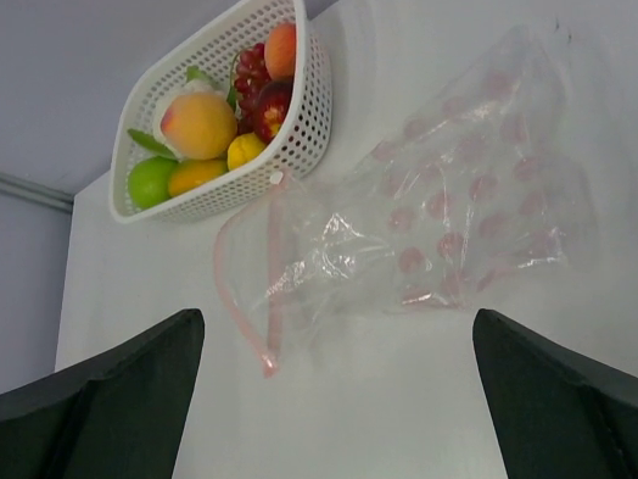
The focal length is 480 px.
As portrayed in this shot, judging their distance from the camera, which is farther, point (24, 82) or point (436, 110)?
point (24, 82)

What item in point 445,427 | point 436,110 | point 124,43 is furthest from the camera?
point 124,43

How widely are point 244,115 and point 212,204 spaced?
0.116 metres

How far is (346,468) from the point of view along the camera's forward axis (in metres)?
0.423

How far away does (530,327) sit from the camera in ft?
1.167

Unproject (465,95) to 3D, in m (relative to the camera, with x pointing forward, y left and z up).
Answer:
(0.450, -0.140, 0.136)

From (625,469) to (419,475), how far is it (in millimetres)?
351

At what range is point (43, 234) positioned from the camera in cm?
94.3

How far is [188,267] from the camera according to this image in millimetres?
661

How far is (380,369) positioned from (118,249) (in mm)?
544

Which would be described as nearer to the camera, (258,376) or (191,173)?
(258,376)

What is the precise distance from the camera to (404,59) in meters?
0.512

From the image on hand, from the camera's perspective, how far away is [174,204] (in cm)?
56.4

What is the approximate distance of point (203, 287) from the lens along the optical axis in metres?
0.627

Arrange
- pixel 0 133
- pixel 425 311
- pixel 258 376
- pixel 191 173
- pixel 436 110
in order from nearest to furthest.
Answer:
pixel 425 311 → pixel 436 110 → pixel 258 376 → pixel 191 173 → pixel 0 133

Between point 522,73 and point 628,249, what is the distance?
7.23 inches

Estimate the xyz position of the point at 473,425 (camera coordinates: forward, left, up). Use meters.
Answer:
(0.362, -0.121, -0.146)

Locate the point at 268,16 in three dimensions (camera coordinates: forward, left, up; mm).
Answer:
(596, 61, 273)

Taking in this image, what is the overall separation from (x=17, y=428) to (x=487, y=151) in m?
0.415

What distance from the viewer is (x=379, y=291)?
45.3 centimetres

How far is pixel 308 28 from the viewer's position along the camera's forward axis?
514mm

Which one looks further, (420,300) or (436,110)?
(436,110)

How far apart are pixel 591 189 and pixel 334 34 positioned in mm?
376
